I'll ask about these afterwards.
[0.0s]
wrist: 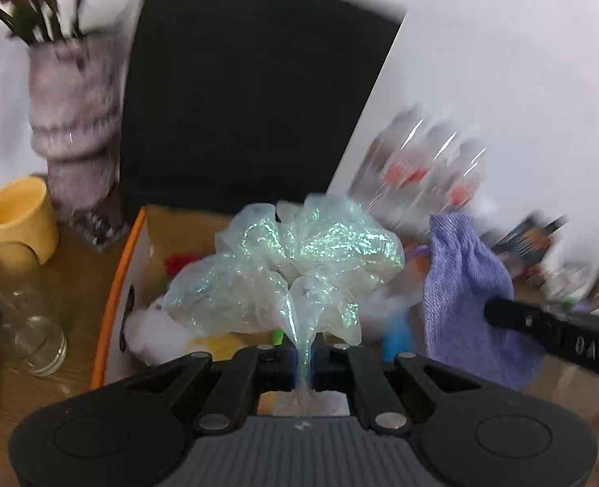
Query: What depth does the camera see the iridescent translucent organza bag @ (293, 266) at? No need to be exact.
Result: around 14 cm
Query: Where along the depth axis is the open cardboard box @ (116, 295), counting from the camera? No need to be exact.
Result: around 20 cm
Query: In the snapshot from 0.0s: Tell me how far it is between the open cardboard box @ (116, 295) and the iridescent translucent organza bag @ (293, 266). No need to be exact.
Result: around 16 cm
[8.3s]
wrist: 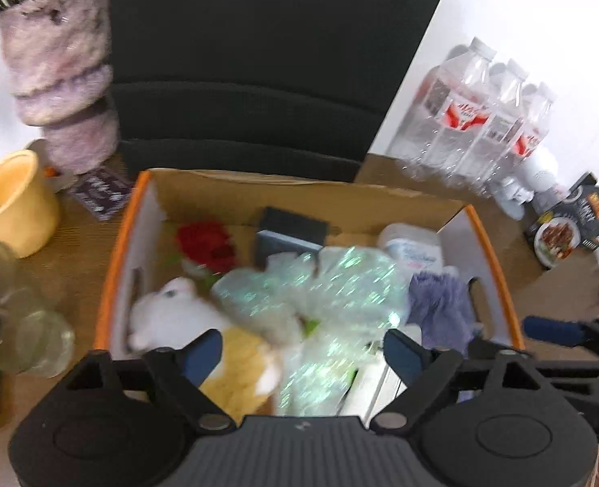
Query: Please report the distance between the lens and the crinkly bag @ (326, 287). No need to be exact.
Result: around 20 cm
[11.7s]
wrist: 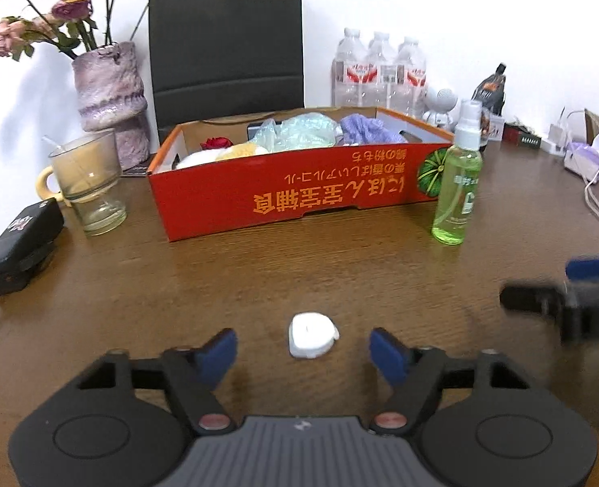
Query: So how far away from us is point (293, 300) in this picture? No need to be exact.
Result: around 20 cm
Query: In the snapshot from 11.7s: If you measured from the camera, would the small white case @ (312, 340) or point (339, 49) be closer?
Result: the small white case @ (312, 340)
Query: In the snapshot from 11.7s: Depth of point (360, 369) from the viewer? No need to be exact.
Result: around 15 cm
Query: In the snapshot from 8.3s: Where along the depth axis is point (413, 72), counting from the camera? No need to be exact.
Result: around 31 cm
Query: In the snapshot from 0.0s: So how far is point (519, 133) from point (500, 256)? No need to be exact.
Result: around 23 cm
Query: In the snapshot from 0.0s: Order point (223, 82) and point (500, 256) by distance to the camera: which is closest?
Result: point (223, 82)
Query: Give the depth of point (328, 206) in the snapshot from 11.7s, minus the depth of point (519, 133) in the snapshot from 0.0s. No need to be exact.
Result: -13 cm
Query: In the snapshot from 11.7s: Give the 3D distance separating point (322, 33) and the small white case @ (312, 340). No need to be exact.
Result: around 58 cm
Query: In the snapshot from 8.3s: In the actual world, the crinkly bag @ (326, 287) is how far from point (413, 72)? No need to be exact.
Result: around 29 cm
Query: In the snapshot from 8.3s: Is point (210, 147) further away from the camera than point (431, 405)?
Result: yes
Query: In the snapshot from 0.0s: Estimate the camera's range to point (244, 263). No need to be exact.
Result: around 14 cm
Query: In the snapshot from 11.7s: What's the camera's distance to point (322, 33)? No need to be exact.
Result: around 50 cm
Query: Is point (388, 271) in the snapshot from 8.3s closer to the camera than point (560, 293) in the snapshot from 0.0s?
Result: yes
